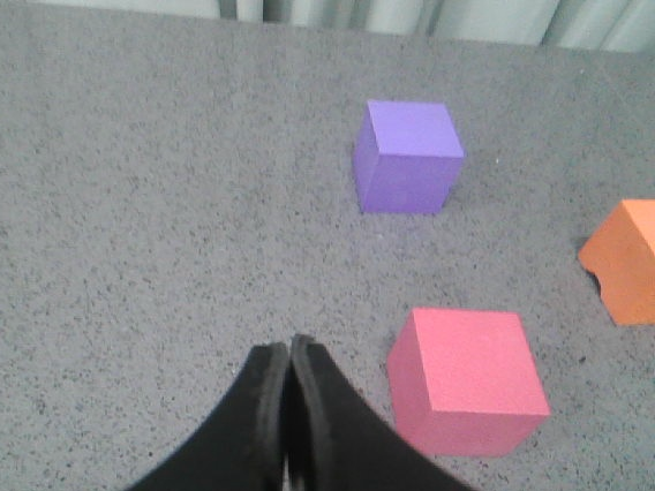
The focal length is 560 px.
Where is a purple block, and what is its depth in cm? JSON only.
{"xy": [407, 160], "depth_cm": 39.2}
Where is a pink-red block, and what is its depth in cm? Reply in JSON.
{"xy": [466, 386], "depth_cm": 27.9}
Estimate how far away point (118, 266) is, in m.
0.375
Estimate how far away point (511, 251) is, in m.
0.421
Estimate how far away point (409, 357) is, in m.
0.307
